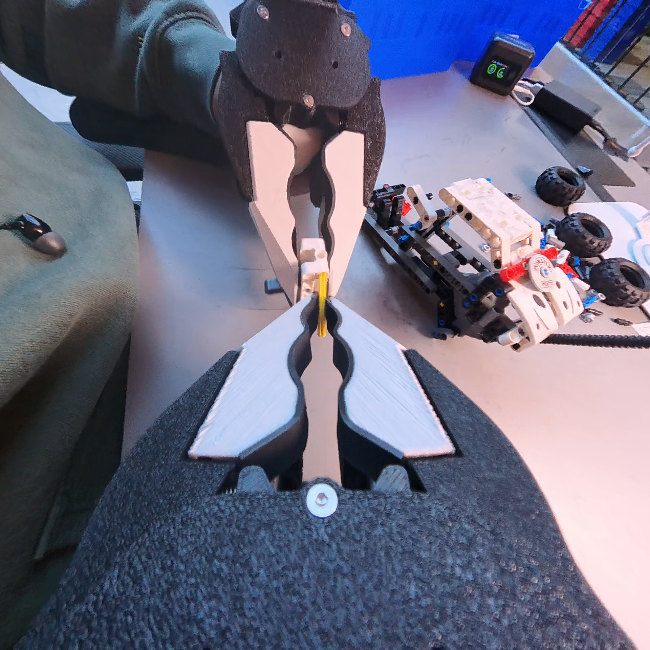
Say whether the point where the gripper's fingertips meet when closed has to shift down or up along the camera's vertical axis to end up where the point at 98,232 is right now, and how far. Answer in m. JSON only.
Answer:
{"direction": "up", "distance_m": 0.042}

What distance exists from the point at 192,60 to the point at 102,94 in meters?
0.10

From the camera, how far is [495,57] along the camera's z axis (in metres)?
0.45

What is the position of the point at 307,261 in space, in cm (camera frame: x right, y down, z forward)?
(-1.0, -3.7, 15.9)

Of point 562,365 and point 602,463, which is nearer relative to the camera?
point 602,463

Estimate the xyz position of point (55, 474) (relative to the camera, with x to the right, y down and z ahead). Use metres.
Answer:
(-0.123, 0.068, 0.125)

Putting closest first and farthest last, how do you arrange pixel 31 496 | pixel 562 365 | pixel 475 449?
pixel 475 449, pixel 31 496, pixel 562 365

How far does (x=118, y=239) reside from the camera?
0.17m

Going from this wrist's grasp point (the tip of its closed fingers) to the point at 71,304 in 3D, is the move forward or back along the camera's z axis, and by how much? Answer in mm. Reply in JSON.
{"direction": "back", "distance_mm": 22}

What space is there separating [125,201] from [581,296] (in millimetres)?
424

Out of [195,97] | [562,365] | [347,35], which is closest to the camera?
[347,35]

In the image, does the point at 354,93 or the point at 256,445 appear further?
the point at 354,93

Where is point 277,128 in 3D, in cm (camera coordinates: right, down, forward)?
(-2.6, -10.7, 14.8)

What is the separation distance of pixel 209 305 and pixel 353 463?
0.535 ft

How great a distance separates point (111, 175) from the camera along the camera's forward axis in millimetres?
204

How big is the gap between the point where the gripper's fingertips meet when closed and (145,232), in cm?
16.7

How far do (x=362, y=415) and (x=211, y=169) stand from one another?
28.2cm

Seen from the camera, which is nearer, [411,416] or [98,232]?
[411,416]

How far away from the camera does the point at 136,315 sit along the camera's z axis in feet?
0.61

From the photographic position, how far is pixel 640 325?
0.930ft

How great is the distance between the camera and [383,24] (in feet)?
1.11

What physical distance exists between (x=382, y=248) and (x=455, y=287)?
8.7 cm

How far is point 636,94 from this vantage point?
114.96 inches

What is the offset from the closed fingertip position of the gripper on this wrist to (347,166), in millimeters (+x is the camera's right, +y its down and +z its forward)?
(13, -79, 7)

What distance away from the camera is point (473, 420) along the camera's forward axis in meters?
0.07

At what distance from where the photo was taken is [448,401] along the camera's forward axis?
3.04 inches

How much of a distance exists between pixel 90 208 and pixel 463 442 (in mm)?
240
